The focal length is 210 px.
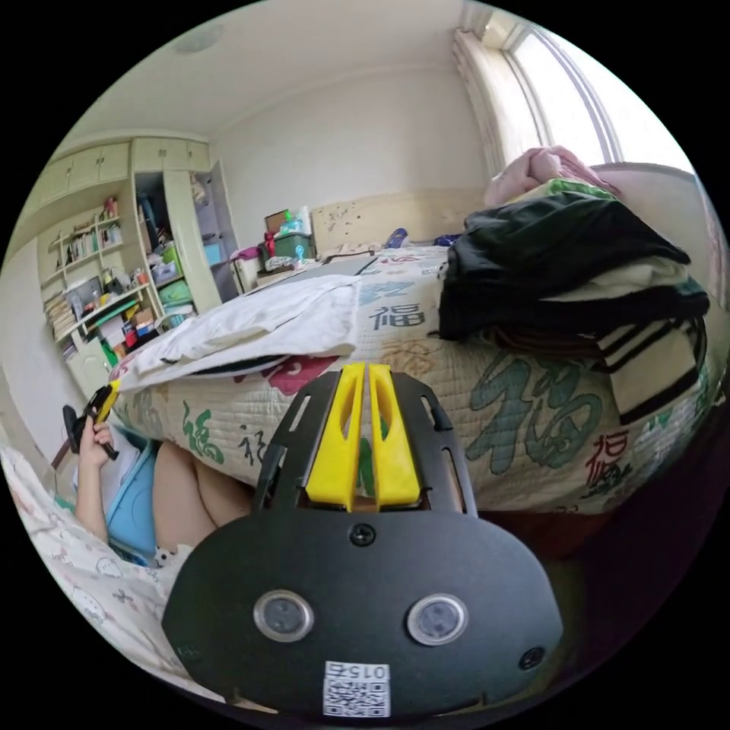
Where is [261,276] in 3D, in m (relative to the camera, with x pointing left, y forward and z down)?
(1.539, 2.798, -1.403)

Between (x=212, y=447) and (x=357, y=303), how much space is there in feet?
1.543

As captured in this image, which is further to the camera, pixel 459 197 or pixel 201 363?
pixel 459 197

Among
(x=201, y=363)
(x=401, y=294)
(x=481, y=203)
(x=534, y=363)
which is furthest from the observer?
(x=481, y=203)

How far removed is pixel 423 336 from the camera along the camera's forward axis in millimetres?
326

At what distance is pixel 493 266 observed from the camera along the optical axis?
21.3 centimetres

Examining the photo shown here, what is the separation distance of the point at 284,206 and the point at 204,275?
1.828 m

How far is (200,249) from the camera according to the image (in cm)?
272.8

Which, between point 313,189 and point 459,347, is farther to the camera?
point 313,189

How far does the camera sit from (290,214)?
2.863 m

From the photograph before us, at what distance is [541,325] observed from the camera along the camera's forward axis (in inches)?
7.42

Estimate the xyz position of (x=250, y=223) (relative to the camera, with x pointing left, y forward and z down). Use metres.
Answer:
(2.057, 3.008, -2.644)

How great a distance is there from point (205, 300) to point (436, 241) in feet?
12.490

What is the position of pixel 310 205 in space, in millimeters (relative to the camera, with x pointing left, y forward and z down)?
(869, 2792, -2657)

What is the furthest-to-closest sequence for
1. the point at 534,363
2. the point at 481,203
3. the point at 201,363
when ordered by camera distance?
the point at 481,203, the point at 201,363, the point at 534,363

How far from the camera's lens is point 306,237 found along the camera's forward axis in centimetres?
294.2

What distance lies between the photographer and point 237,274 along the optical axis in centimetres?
301.0

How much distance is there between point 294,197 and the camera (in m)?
2.740

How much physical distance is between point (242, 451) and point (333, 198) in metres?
3.694

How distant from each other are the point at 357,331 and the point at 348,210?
11.055ft

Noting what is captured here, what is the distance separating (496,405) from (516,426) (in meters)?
0.039

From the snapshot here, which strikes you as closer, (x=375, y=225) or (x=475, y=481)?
(x=475, y=481)

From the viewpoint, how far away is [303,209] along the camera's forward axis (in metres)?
2.784
